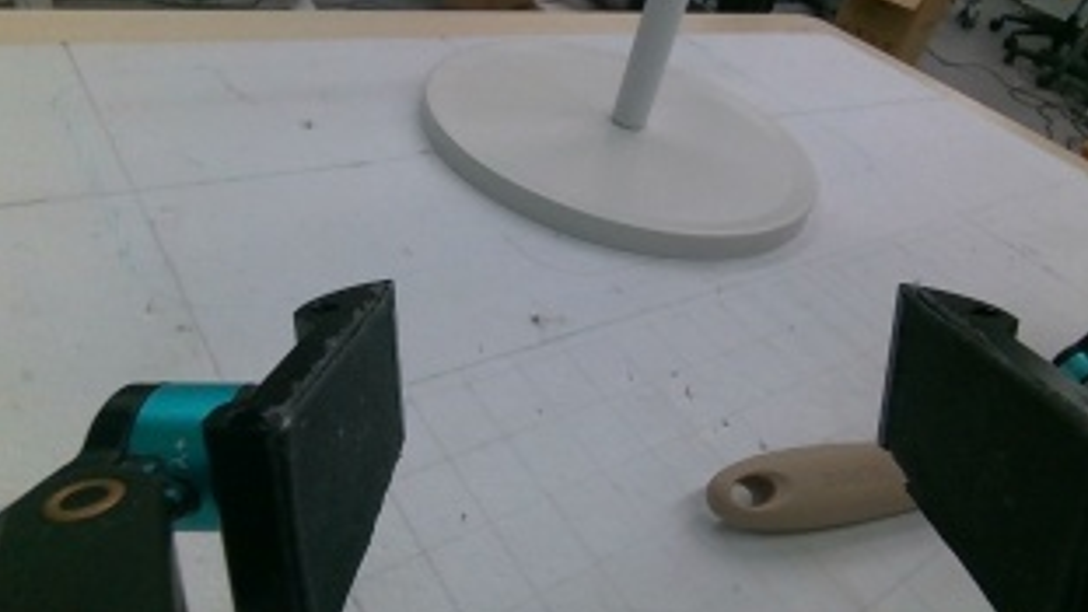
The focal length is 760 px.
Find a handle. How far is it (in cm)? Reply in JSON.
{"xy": [813, 487], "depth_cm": 22.4}
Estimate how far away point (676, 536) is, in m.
0.21
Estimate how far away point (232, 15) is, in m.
0.42
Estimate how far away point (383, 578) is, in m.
0.19
